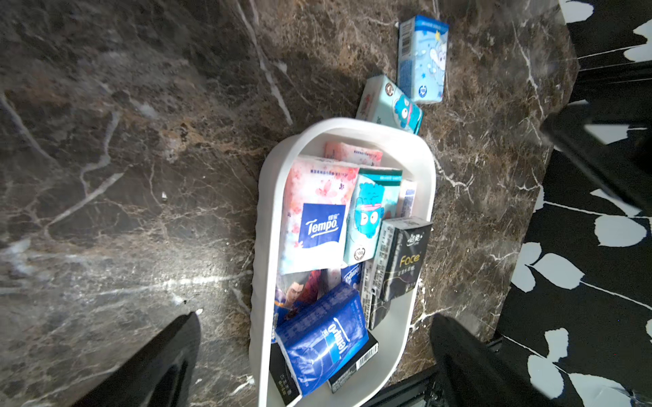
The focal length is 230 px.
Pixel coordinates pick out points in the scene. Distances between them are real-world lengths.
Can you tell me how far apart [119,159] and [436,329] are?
190 mm

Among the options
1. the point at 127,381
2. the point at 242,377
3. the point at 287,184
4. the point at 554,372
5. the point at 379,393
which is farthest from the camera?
the point at 554,372

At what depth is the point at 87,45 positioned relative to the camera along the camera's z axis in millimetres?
123

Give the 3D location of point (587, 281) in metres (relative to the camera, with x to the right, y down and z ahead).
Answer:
(0.686, 0.202, 0.585)

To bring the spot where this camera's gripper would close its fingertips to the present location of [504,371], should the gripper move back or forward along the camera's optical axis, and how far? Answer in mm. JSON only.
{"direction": "back", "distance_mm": 31}

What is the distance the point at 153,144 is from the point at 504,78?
501mm

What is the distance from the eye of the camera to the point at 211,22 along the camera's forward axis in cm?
15.1

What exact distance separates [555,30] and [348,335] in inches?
26.34

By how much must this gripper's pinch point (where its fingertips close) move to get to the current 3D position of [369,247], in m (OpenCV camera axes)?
(0.040, -0.013, 0.090)

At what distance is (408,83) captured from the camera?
23.7 centimetres

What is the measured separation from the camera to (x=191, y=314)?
0.304 ft

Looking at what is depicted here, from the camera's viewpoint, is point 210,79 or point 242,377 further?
point 242,377

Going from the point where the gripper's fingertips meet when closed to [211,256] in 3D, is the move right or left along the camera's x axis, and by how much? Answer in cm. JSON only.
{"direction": "left", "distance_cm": 8.6}

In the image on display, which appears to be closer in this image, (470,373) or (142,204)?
(470,373)

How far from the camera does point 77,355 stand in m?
0.147

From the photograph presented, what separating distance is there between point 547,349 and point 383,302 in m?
0.744

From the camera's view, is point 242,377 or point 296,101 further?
point 242,377

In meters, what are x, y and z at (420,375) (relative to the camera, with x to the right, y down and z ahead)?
(0.192, 0.317, 0.435)

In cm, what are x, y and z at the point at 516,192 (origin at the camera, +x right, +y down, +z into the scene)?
(44.5, -1.0, 51.8)

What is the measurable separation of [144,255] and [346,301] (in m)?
0.154

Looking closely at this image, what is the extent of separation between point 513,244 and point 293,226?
26.73 inches

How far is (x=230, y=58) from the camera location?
16.1 cm

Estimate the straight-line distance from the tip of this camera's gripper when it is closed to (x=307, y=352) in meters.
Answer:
0.098

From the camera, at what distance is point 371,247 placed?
188 millimetres

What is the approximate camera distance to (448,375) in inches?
3.33

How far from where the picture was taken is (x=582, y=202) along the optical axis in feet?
1.988

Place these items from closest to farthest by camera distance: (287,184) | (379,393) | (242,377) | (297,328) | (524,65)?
(287,184) → (297,328) → (242,377) → (379,393) → (524,65)
